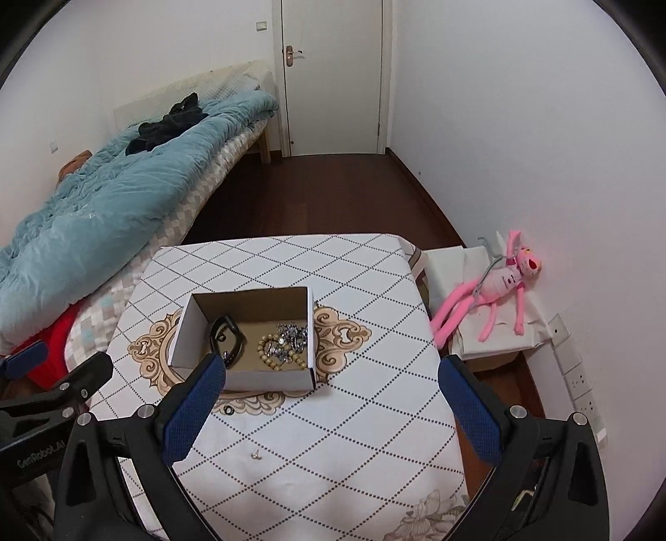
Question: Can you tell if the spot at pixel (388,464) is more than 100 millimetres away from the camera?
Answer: Yep

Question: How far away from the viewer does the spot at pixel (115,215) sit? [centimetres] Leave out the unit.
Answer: 40.6

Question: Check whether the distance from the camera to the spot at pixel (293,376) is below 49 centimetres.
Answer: Yep

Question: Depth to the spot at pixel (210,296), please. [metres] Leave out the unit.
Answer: 0.337

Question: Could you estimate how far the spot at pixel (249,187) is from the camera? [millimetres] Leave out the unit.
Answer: 1676

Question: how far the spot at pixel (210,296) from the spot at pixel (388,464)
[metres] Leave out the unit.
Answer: 0.322

